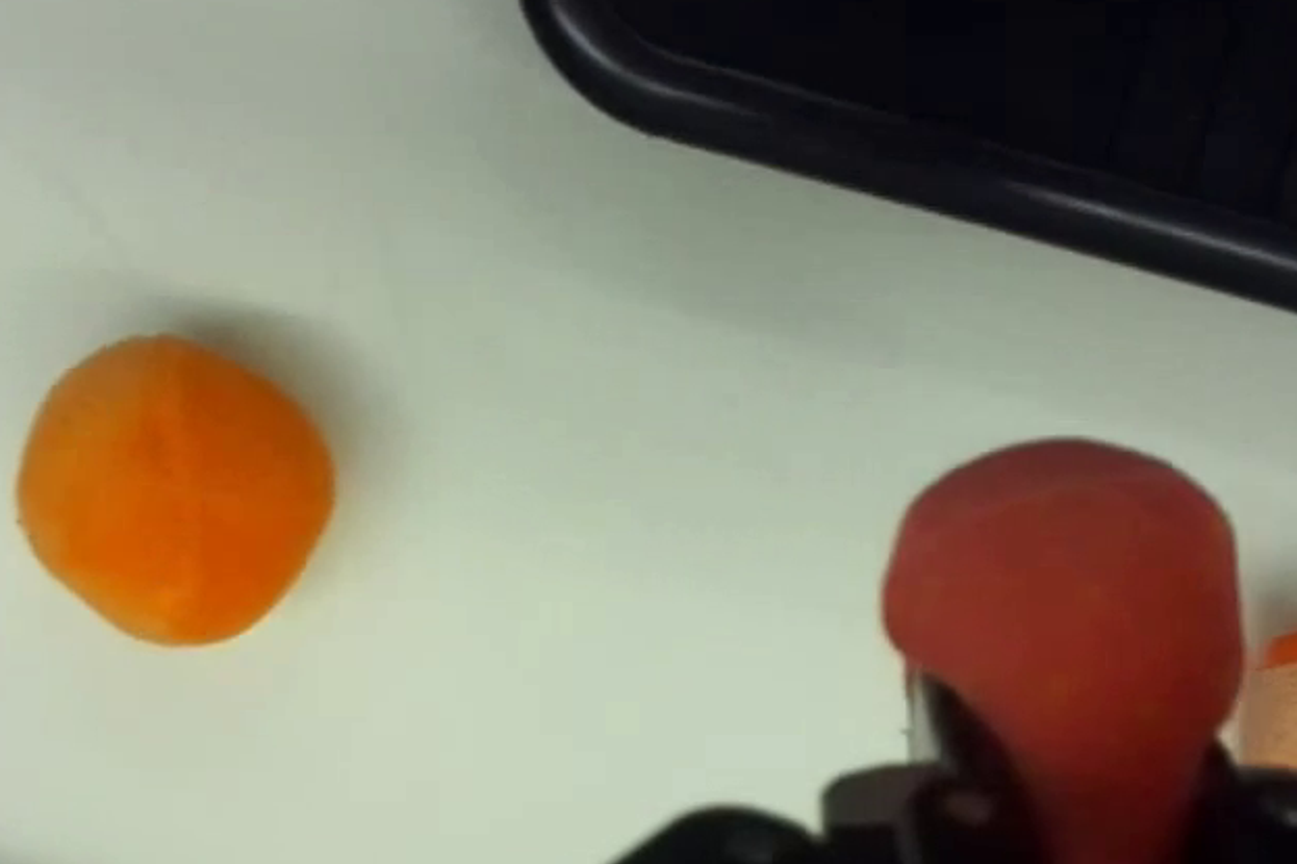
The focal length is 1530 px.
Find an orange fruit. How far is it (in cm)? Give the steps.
Location: (180, 461)
Edge pixels: (53, 387), (289, 584)
Size in the image = sqrt((289 - 53)**2 + (584 - 387)**2) = 307 px
Real size ~ 5.5 cm
Depth = focal length * real size / size in the image = 1530 * 5.5 / 307 = 27.4 cm
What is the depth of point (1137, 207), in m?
0.287
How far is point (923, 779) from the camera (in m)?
0.135
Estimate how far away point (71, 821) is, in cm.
32.6
